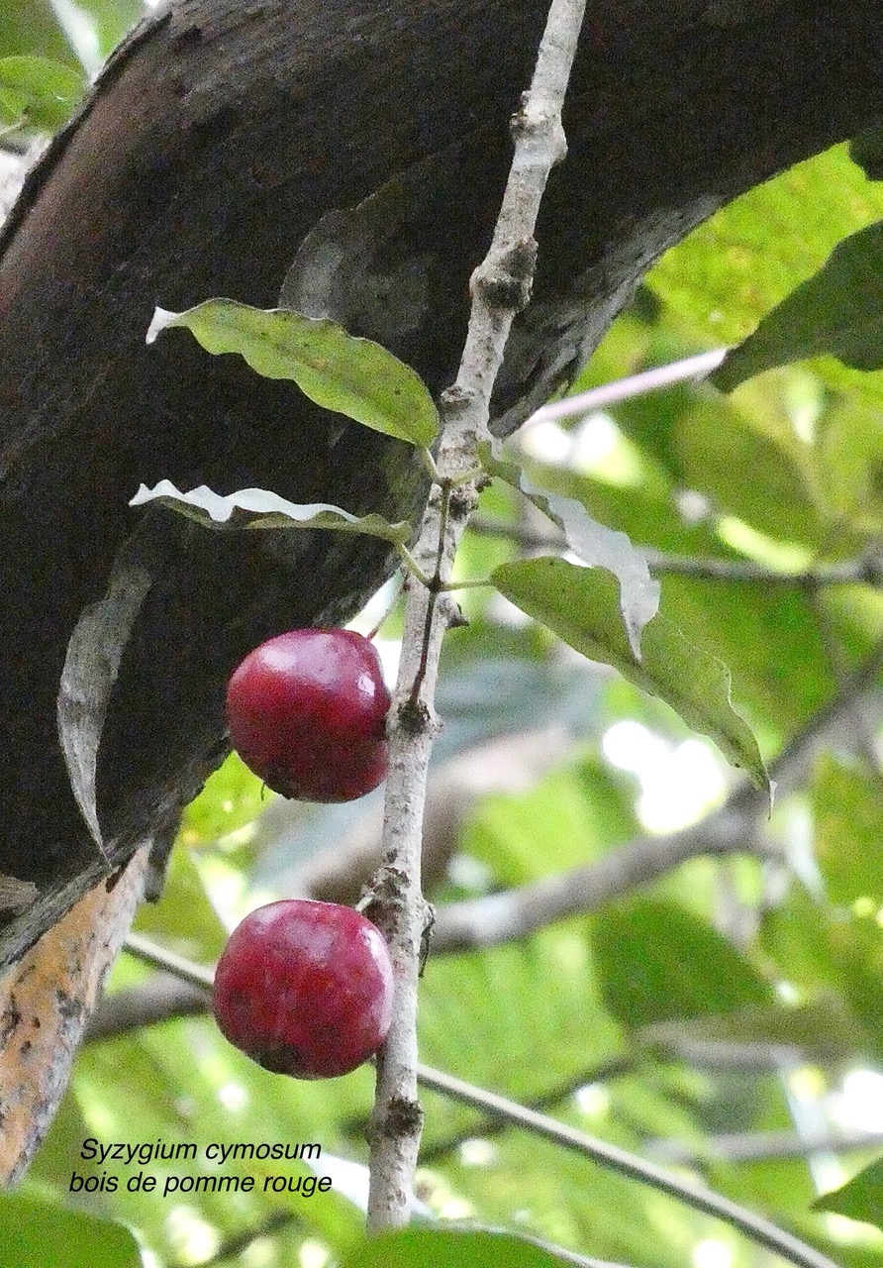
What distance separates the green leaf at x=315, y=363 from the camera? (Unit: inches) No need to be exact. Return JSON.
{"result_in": 15}
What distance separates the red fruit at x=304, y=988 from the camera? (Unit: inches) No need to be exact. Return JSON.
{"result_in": 14}
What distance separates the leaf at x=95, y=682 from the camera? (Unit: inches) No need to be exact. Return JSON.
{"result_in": 17}
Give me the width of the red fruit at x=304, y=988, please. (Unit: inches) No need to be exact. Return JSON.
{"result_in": 1}
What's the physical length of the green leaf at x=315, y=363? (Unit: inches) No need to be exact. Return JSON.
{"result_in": 2}
